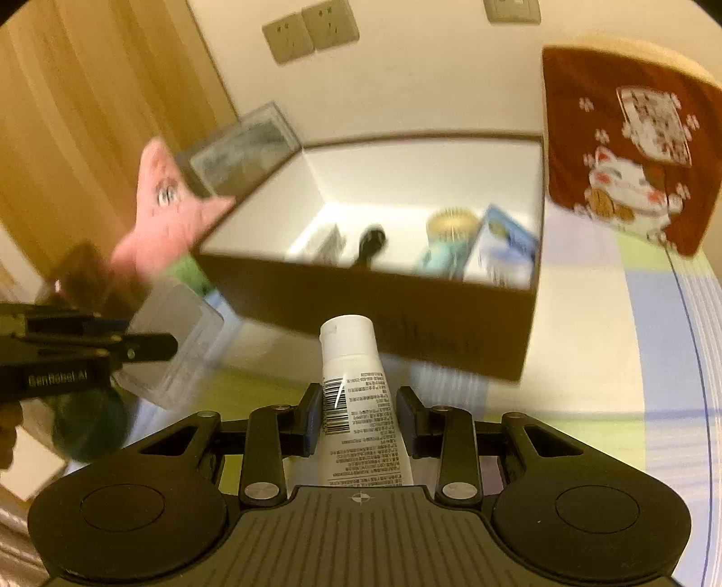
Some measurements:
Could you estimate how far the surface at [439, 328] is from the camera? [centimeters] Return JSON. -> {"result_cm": 24.2}
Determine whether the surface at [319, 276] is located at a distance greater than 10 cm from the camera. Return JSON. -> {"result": true}
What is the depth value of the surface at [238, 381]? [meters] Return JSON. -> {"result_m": 0.350}
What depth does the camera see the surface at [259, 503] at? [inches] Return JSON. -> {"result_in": 2.1}
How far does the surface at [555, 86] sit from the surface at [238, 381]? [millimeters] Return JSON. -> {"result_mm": 490}
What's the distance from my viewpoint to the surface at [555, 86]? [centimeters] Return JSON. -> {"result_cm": 26.8}
